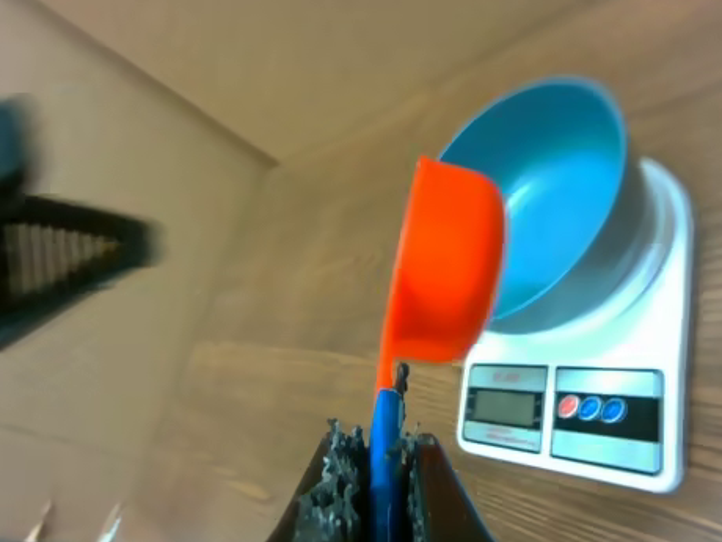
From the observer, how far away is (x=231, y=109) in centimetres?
90.6

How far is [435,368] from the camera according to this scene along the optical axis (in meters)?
0.44

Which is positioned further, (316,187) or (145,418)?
(145,418)

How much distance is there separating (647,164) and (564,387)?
15.6 cm

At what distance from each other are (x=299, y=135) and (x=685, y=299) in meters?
0.74

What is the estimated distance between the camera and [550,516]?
0.30 m

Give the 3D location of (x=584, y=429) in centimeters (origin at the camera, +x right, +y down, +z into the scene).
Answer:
(13.2, 9.3, 28.9)

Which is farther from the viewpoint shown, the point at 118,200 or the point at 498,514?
the point at 118,200

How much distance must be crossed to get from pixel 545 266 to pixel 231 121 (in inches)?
29.55

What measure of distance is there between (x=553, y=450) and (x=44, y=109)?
2.980 feet

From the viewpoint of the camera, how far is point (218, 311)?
36.97 inches

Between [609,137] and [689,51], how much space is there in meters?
0.14

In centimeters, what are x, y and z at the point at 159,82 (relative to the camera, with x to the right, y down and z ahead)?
(-35.0, -32.9, 91.5)

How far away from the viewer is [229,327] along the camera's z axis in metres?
0.86

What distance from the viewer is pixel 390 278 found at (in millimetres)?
549

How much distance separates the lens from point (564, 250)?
1.095 feet

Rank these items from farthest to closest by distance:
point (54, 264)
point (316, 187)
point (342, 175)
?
1. point (316, 187)
2. point (342, 175)
3. point (54, 264)

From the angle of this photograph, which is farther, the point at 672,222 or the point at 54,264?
the point at 672,222

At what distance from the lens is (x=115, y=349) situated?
91.9 centimetres

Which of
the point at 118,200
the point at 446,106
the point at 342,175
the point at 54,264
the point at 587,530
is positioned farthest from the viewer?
the point at 118,200

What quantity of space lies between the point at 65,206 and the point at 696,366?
0.32 m

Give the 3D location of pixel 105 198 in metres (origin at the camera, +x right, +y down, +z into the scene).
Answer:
(-0.436, -0.124, 0.907)

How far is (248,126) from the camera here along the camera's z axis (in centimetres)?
93.8
